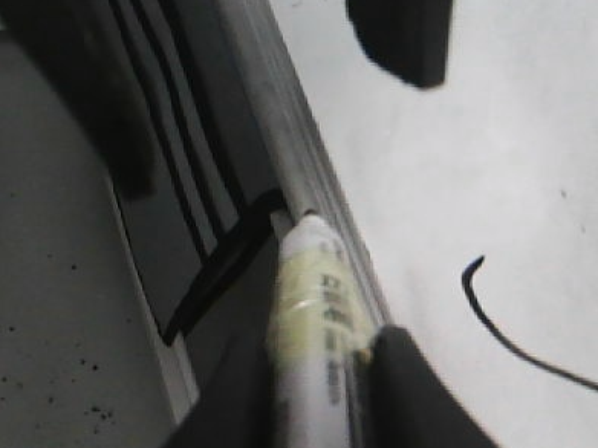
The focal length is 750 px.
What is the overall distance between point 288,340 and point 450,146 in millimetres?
151

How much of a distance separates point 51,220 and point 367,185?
0.97 metres

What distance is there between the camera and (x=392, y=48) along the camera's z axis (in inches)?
4.57

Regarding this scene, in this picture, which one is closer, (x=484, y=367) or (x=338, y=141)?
(x=484, y=367)

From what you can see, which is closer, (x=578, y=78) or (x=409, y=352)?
(x=409, y=352)

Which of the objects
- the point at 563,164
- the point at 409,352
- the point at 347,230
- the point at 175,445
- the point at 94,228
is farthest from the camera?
the point at 94,228

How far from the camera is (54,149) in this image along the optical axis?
3.884 feet

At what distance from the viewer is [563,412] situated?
222mm

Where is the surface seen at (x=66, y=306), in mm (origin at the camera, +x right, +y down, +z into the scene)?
(-334, 118, 1100)

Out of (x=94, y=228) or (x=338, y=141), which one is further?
(x=94, y=228)

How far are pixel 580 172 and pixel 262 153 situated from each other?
0.375 ft

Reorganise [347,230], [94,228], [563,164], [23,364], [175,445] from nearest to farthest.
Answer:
[175,445] → [563,164] → [347,230] → [23,364] → [94,228]

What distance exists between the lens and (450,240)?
0.24 meters

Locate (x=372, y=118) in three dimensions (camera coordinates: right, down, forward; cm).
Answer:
(2.6, -3.7, 26.1)

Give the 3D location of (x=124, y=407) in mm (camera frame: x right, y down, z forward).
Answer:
(-242, 254, 1069)

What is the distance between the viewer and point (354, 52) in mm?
268

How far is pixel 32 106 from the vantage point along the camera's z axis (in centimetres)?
120.3

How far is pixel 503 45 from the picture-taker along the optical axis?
0.24m

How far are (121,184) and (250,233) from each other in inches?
13.04

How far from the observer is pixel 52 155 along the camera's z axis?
1.18 meters

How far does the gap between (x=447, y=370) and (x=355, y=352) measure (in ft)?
0.45

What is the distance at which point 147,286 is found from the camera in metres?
0.63

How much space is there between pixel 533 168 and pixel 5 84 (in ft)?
3.70
